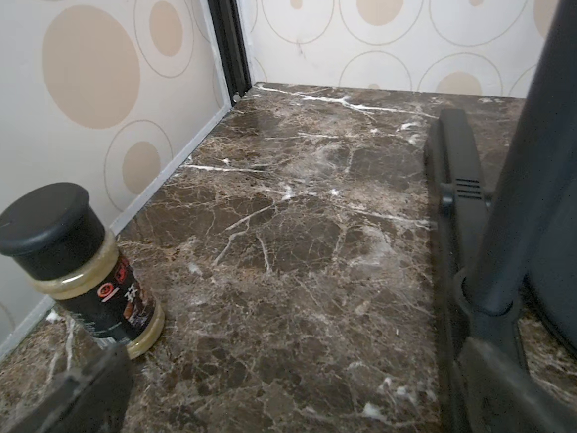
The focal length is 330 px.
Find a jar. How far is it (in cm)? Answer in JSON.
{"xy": [79, 262], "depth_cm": 15.9}
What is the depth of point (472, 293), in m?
0.163
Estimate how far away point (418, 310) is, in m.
0.210
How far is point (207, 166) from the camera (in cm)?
34.9
